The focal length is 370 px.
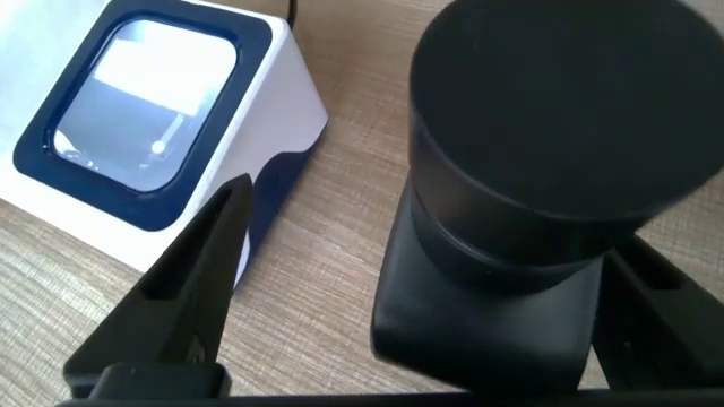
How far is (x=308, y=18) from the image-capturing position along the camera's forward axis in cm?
23.6

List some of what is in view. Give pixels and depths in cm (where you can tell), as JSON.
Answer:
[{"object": "white barcode scanner", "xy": [147, 124], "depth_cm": 13.7}, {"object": "black round-capped container", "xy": [543, 181]}]

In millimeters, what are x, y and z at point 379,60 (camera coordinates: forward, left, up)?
(213, -10, 82)

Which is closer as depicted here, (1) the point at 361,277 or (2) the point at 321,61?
(1) the point at 361,277

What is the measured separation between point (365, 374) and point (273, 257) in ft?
0.22

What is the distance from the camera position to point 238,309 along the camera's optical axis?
0.543 ft

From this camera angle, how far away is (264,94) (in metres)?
0.14

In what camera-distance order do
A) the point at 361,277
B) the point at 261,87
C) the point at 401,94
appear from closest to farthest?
the point at 261,87, the point at 361,277, the point at 401,94

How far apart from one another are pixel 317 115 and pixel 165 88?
0.211 ft

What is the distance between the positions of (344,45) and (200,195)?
14.1 centimetres

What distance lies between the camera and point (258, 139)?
0.464ft

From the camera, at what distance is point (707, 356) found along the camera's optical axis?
2.42 inches

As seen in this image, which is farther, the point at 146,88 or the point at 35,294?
the point at 35,294

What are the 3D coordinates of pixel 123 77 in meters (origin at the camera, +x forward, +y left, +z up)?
(0.147, 0.095, 0.050)

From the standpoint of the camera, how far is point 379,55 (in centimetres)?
21.4

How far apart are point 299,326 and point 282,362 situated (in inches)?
0.62

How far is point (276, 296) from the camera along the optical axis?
16.5cm

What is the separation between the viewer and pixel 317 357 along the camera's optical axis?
153 millimetres
